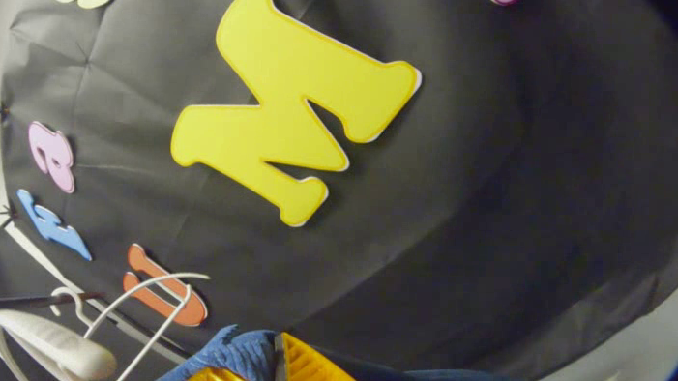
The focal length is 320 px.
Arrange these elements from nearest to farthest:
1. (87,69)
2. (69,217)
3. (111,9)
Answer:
(111,9), (87,69), (69,217)

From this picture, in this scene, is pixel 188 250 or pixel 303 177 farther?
pixel 188 250

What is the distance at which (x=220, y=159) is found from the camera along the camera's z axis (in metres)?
0.475

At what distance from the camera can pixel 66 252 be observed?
0.701 m

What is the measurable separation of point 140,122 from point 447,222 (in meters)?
0.565

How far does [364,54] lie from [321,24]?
0.071 m

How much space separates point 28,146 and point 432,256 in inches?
42.09

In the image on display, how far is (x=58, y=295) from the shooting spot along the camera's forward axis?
0.975 ft

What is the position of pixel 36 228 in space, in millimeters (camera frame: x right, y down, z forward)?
(-1036, 130, 685)

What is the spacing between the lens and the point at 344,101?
40.2cm

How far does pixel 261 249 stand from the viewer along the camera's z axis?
0.552m

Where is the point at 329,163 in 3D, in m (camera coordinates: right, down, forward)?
(-0.013, -0.044, 0.452)

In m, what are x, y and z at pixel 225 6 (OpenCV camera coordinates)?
(-0.141, -0.312, 0.357)

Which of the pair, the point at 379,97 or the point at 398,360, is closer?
the point at 379,97

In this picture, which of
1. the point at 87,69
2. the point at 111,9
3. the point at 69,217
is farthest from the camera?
the point at 69,217

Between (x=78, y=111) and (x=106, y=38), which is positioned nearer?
(x=106, y=38)

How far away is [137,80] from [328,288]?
0.570m

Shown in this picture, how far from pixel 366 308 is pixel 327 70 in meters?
0.494

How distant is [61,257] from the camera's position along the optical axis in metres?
0.724

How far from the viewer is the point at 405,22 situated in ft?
1.118

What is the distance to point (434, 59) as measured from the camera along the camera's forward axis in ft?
1.177

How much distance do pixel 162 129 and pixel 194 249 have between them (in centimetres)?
29.1

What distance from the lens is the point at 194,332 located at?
2.410ft
